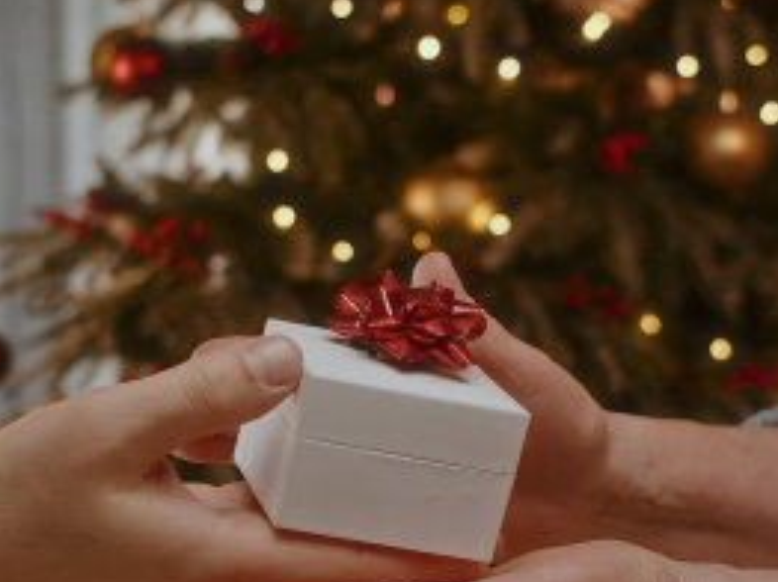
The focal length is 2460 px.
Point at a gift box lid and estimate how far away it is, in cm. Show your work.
Location: (402, 405)
Endpoints: (265, 334), (521, 443)
Apparent size = √((521 - 265)² + (443 - 334)²) = 278 px
Actual size ≈ 10.7 cm
Distance = focal length × actual size / apparent size = 2460 × 10.7 / 278 = 94.7 cm
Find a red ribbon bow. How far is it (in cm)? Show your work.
Location: (408, 322)
Endpoints: (334, 304), (482, 334)
Apparent size = √((482 - 334)² + (334 - 304)²) = 151 px
Actual size ≈ 6.0 cm
Distance = focal length × actual size / apparent size = 2460 × 6.0 / 151 = 97.7 cm
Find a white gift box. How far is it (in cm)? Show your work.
Location: (384, 449)
Endpoints: (244, 426), (515, 479)
Apparent size = √((515 - 244)² + (479 - 426)²) = 276 px
Actual size ≈ 10.7 cm
Distance = focal length × actual size / apparent size = 2460 × 10.7 / 276 = 95.4 cm
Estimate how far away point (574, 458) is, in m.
1.105
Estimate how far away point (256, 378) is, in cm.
91.9
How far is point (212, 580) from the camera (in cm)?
96.7
